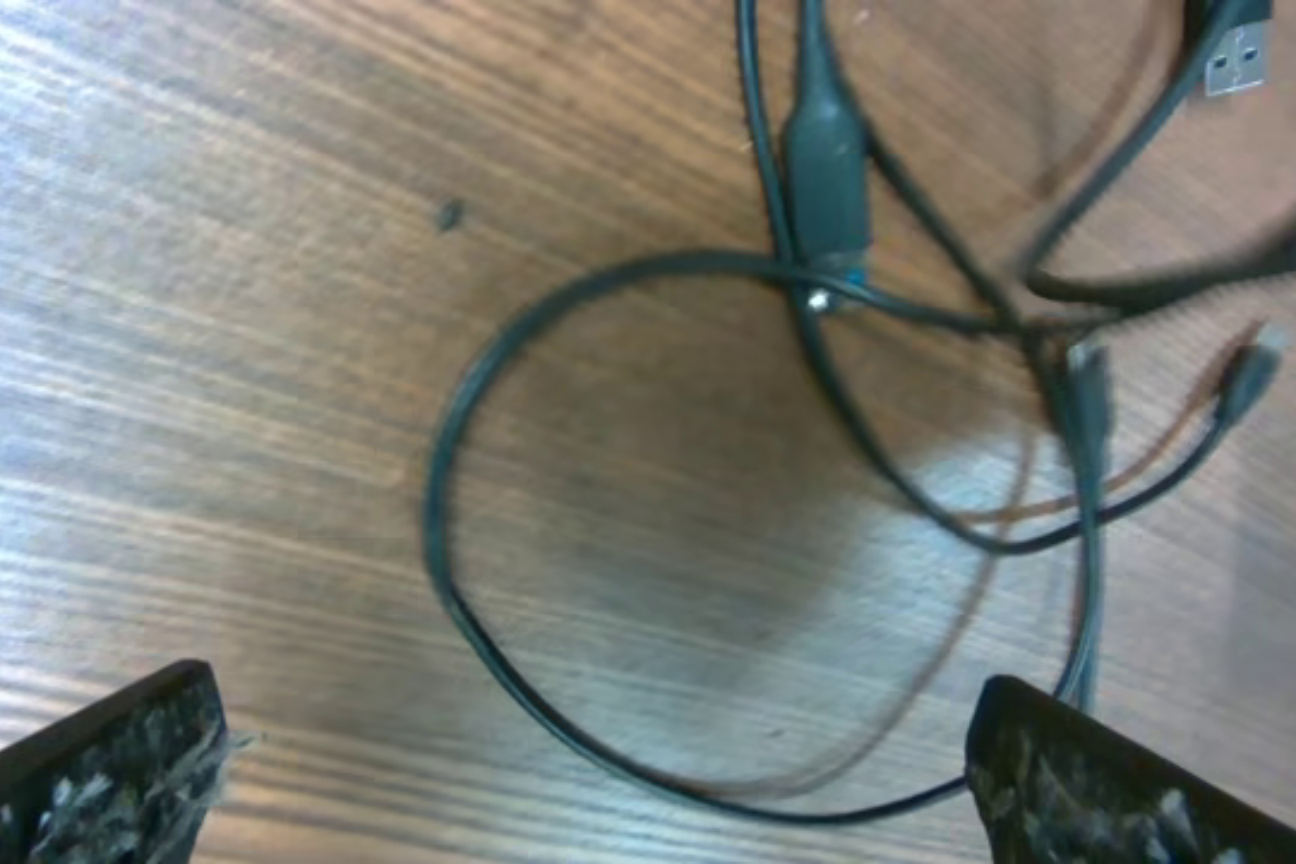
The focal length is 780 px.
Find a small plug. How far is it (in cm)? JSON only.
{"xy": [1258, 358], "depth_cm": 20.8}
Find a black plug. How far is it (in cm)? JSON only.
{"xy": [826, 123], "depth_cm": 14.9}
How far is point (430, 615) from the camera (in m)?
0.155
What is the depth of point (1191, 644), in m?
0.236
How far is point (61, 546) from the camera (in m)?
0.131
